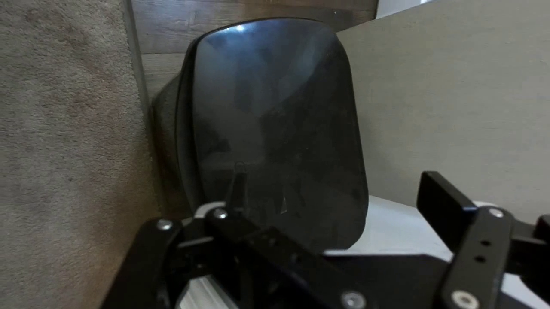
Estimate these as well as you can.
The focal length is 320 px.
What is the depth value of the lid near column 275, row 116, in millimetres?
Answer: The depth is 450 millimetres.
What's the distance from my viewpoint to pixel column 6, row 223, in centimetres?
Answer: Looks like 77.5 centimetres.
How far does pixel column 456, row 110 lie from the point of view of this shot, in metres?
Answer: About 0.731 metres.
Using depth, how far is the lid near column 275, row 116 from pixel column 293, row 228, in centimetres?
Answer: It comes to 17.5 centimetres.
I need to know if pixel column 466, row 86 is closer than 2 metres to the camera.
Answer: yes
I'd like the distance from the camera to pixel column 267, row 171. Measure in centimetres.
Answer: Around 45.0 centimetres.
